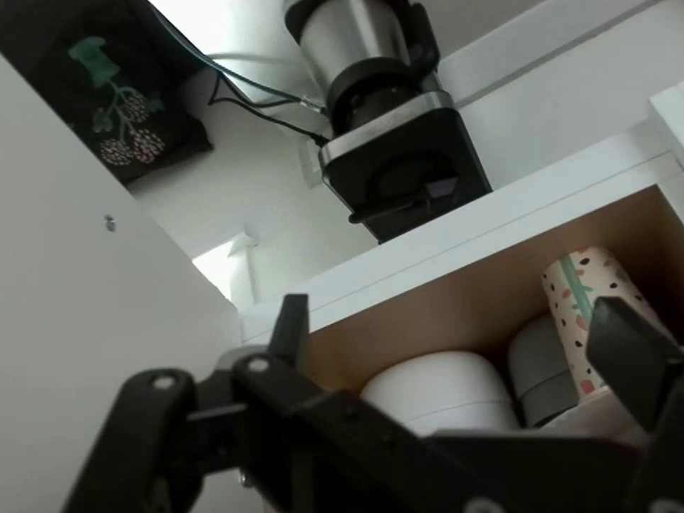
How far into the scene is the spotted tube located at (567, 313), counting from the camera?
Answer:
16.1in from the camera.
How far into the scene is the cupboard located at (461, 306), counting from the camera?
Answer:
18.4in from the camera.
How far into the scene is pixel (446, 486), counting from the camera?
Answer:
2.8in from the camera.
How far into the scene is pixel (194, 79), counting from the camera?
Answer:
50.2in from the camera.
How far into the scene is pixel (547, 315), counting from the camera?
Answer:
20.6in from the camera.
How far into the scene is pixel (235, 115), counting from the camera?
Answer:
46.1in from the camera.
